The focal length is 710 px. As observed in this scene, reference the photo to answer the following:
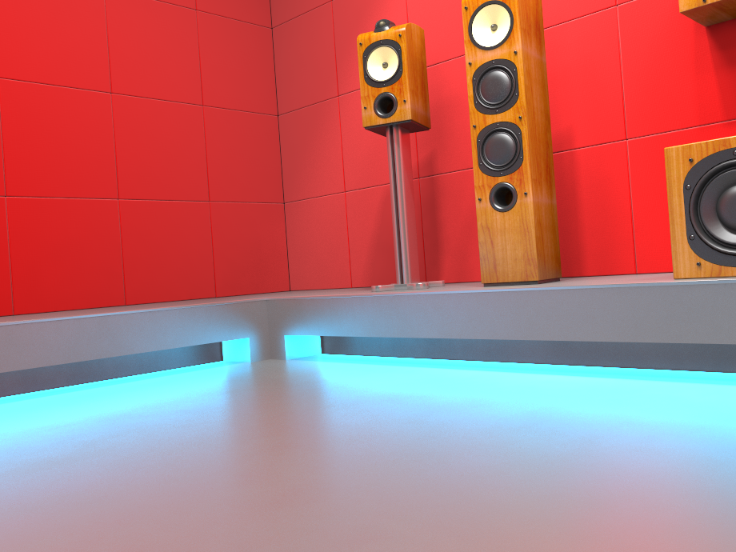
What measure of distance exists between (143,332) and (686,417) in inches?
70.7

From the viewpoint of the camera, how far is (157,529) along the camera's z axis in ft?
3.17

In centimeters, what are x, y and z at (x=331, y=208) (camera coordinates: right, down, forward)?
(-19, -36, 375)

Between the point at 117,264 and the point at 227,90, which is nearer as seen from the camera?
the point at 117,264

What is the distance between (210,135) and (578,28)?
1.90 m

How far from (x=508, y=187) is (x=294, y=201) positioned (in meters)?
1.83

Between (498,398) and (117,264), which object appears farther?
(117,264)

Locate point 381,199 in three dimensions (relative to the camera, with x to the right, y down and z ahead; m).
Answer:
(0.06, -0.38, 3.50)

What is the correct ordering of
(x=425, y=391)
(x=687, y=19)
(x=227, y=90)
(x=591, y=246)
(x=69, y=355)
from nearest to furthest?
(x=425, y=391) < (x=69, y=355) < (x=687, y=19) < (x=591, y=246) < (x=227, y=90)

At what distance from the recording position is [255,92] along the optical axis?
12.8ft

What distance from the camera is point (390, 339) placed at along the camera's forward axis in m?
2.71

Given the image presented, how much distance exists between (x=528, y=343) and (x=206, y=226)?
1969 mm

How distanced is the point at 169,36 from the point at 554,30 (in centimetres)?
190

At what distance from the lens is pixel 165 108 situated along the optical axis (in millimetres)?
3504

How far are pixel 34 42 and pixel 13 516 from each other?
2.59 metres

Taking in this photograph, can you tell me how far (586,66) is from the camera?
2724 mm

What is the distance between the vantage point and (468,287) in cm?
248

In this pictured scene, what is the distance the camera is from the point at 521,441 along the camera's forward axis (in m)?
1.31

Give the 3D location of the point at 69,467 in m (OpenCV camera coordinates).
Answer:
(-0.56, 0.36, 1.34)

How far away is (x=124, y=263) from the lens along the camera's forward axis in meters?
3.31

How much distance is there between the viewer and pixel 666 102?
253 centimetres

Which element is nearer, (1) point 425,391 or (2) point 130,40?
(1) point 425,391

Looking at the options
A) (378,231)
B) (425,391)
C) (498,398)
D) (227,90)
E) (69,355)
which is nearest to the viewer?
(498,398)
